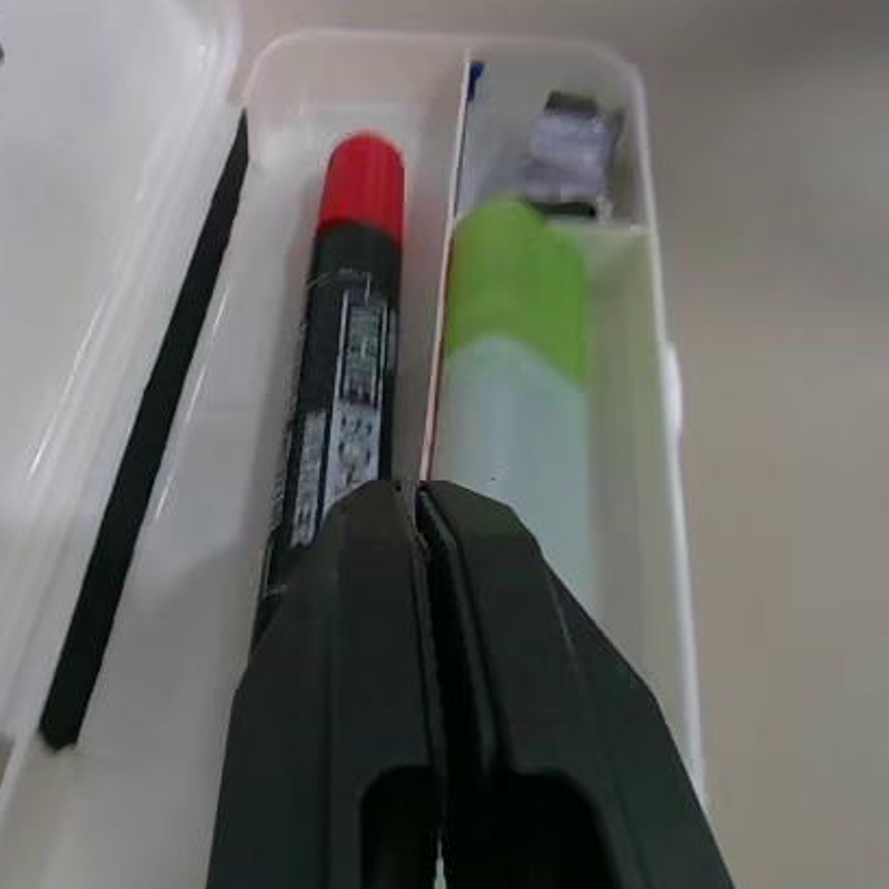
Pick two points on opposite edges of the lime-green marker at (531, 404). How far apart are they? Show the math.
True size: about 2.3 cm
Opposite edges: (440, 406), (588, 403)
Apparent size = sqrt((588 - 440)^2 + (406 - 403)^2) = 148 px
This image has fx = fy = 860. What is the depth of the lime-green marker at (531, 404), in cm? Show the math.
Depth = focal length * true size / apparent size = 860 * 2.3 / 148 = 13.4 cm
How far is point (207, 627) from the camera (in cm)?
13.0
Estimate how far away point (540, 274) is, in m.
0.140
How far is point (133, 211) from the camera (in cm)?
15.7
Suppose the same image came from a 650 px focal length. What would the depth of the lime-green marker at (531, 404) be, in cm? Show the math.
Depth = focal length * true size / apparent size = 650 * 2.3 / 148 = 10.1 cm
